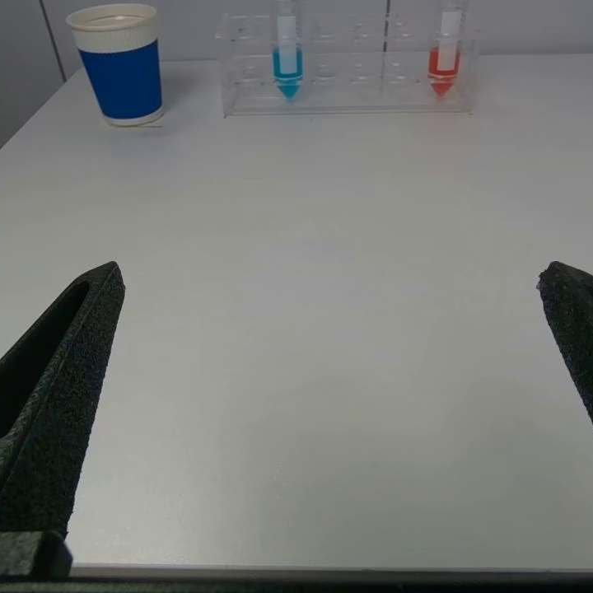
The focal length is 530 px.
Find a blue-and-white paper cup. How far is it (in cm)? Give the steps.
Position in the image: (114, 27)
Opposite edges: (85, 67), (159, 62)
Size in pixels = √((159 - 85)² + (67 - 62)²) = 74 px
Real size ≈ 6.5 cm
Depth = focal length × real size / size in pixels = 530 × 6.5 / 74 = 46.6 cm
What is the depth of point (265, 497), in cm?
22.1
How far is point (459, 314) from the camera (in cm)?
30.0
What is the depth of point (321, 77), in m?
0.51
